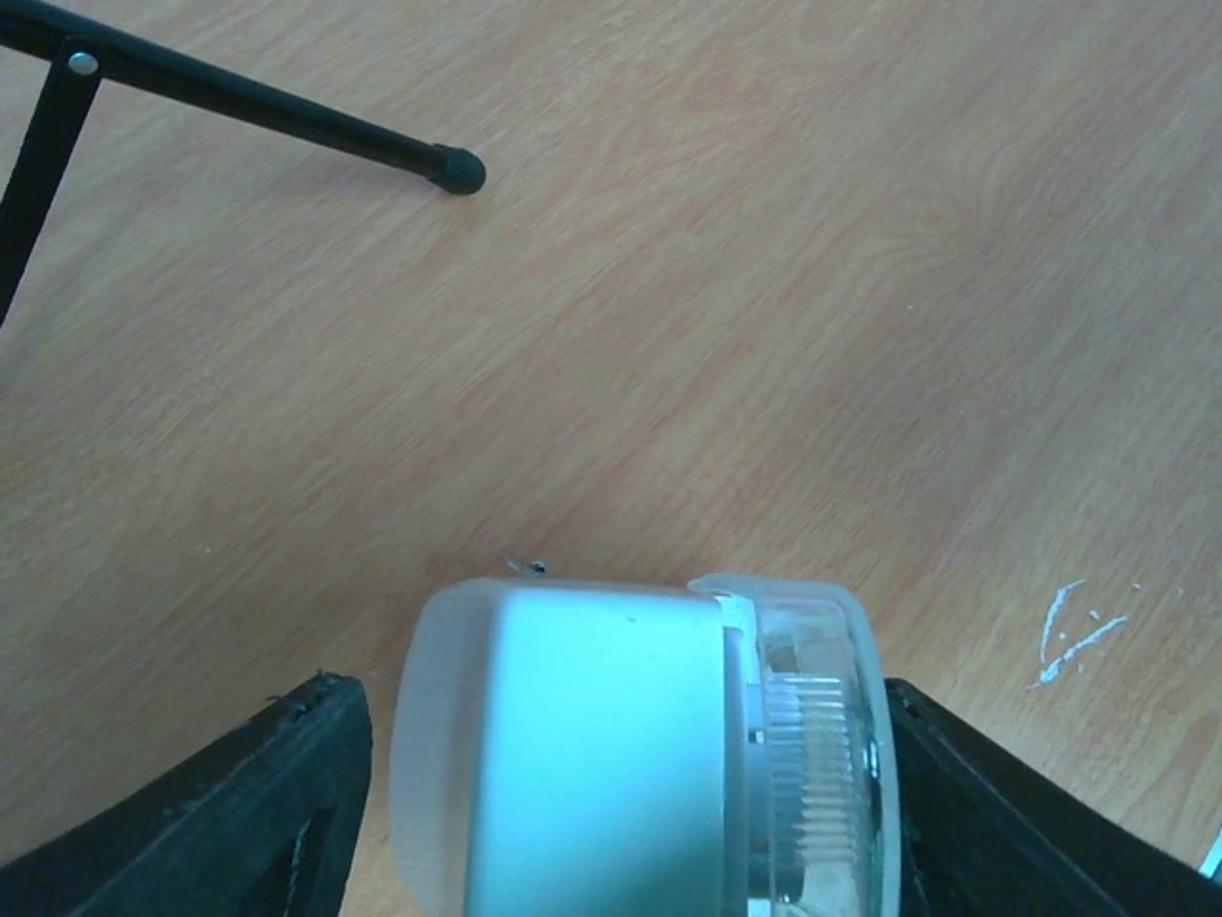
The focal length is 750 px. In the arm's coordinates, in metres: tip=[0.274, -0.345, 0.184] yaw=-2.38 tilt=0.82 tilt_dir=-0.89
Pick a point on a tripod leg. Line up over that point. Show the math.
Tripod leg: at (73, 77)
Where the gripper would land: (609, 717)
Gap right in the picture ~ -0.133 m
Gap up in the picture ~ 0.152 m
Picture right, in the arm's axes = (cos(yaw), sin(yaw)) = (cos(-2.38), sin(-2.38)) = (-0.724, -0.690)
Picture up, in the arm's axes = (-sin(yaw), cos(yaw)) = (0.690, -0.724)
Move = gap right * picture right + gap up * picture up = -0.133 * (-0.724, -0.690) + 0.152 * (0.690, -0.724) = (0.201, -0.018) m
Goal = tip + move = (0.274, -0.345) + (0.201, -0.018) = (0.475, -0.363) m
Length of the move = sqrt(0.201**2 + (-0.018)**2) = 0.202 m
Lined up before moving (within 0.02 m)? 0.202 >= 0.02, so no
